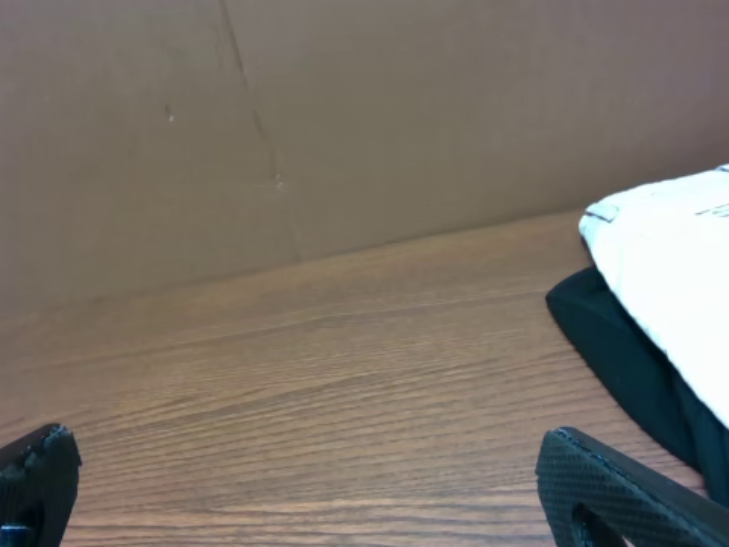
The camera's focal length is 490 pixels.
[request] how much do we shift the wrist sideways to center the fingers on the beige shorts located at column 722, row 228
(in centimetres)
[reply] right by 32.8 centimetres
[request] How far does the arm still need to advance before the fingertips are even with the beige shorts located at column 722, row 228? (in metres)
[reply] 0.298 metres
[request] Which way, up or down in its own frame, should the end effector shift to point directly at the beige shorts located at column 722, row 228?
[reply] down
